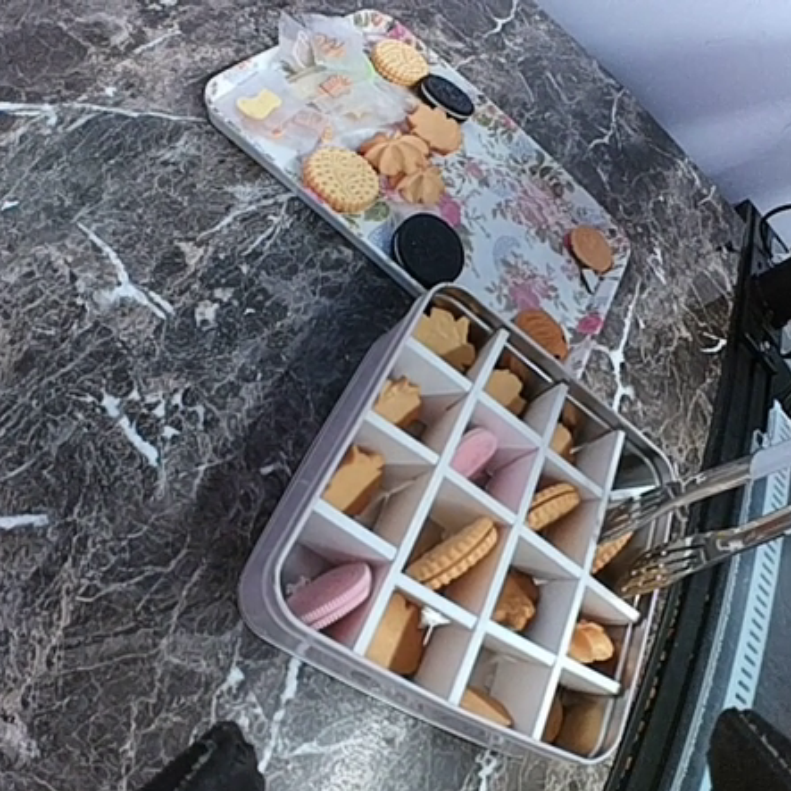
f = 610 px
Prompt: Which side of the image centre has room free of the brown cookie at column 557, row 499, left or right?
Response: left

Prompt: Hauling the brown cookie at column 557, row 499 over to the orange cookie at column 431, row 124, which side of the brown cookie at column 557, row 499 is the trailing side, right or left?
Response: right

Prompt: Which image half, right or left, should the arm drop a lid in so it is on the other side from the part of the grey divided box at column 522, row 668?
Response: left

